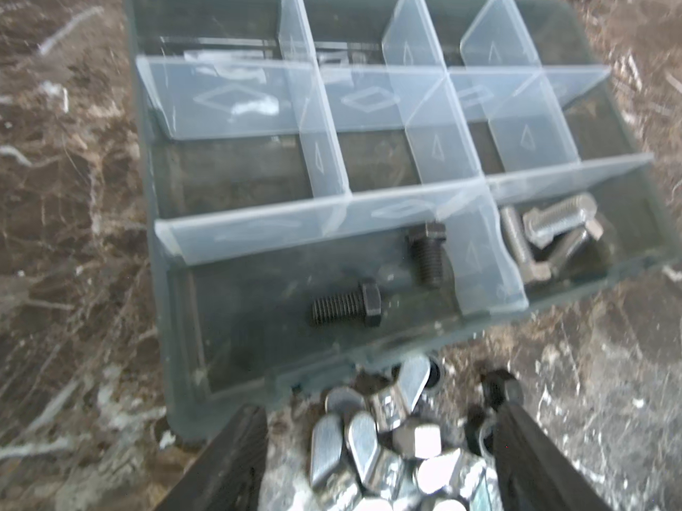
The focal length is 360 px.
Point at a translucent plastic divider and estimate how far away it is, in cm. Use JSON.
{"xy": [496, 42], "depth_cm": 24.8}
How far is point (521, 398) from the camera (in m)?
0.19
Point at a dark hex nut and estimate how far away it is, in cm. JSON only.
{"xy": [500, 385], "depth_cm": 19.4}
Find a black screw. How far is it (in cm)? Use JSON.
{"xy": [356, 304], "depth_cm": 17.8}
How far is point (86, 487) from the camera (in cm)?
14.0
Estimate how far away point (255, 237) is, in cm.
16.2
